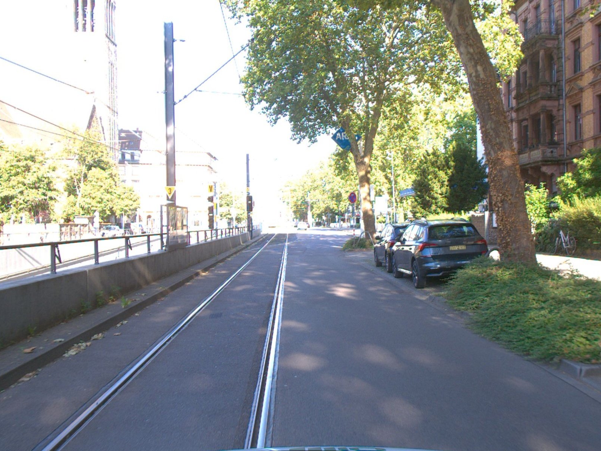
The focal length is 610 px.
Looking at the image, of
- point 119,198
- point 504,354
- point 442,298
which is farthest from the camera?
point 119,198

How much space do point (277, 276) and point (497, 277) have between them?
293 inches

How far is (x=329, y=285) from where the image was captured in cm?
1443

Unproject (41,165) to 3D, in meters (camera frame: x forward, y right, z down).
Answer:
(48.00, -20.43, -4.47)

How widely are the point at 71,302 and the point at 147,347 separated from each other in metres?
2.12

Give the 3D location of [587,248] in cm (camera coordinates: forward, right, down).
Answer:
(2112, 1002, 77)

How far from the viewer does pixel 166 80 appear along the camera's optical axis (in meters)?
17.6

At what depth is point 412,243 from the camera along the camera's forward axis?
14.8 m

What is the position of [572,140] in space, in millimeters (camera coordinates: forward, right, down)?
(34470, 15513, -4624)

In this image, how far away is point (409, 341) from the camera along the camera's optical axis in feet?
25.0

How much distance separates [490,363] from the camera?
645 cm

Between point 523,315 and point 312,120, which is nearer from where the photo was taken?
point 523,315

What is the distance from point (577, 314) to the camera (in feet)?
22.6

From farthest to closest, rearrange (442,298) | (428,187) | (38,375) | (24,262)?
(428,187)
(24,262)
(442,298)
(38,375)

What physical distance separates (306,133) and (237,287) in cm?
2255

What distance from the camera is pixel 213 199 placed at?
96.8 ft

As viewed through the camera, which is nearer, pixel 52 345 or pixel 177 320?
pixel 52 345

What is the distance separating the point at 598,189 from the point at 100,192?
5475cm

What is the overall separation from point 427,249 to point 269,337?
6.97 metres

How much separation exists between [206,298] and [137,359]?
5.31 meters

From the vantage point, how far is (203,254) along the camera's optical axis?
74.0 feet

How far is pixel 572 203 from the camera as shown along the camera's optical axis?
2151 cm

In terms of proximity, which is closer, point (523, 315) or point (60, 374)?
point (60, 374)
